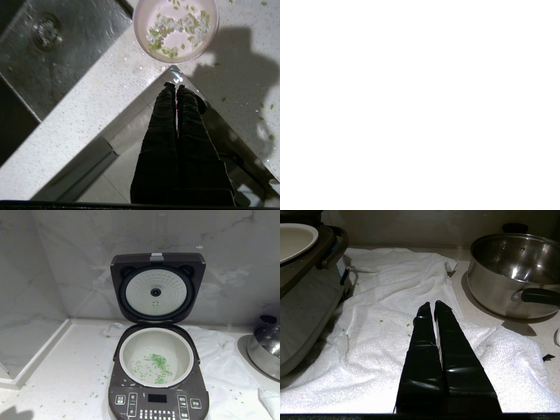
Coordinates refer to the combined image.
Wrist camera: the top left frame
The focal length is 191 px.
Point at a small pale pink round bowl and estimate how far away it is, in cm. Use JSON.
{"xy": [175, 30], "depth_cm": 29.3}
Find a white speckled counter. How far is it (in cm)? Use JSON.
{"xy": [260, 87], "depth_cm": 29.4}
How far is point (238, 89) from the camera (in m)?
0.302
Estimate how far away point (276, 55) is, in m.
0.283
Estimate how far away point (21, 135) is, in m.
0.575
